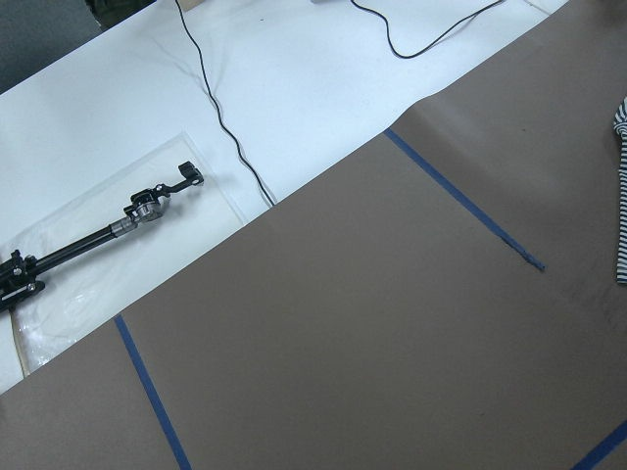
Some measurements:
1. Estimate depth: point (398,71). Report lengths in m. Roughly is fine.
about 0.77 m
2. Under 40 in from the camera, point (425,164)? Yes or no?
yes
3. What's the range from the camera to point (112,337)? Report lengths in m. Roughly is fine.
about 0.52 m
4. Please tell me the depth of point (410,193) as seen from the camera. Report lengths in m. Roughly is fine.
about 0.54 m
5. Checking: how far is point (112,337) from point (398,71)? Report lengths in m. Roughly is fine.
about 0.60 m
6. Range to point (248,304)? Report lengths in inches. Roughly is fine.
about 20 in
